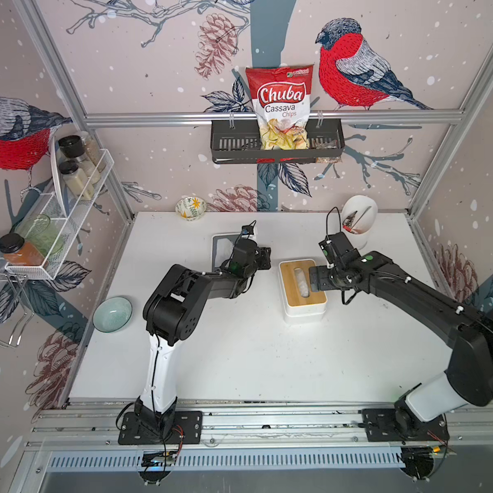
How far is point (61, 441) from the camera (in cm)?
73.3
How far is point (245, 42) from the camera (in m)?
0.815
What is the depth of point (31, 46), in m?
0.749
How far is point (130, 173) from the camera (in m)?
1.118
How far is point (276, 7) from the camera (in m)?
0.759
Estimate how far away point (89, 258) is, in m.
1.000
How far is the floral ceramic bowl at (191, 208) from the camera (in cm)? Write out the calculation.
Actual span ≈ 12.9 cm
Opposite edges: (175, 208), (207, 208)
Span in the image = 207 − 175 = 32 px
Focal length ≈ 300 px
Distance from the camera = focal length × actual span / span in the image = 300 × 12.9 / 32 = 120.9 cm
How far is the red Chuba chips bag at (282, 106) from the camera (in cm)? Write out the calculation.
Actual span ≈ 16.1 cm
Opposite edges: (253, 106), (310, 106)
Span in the image = 310 − 253 = 57 px
Distance from the camera = focal length × actual span / span in the image = 300 × 16.1 / 57 = 84.7 cm
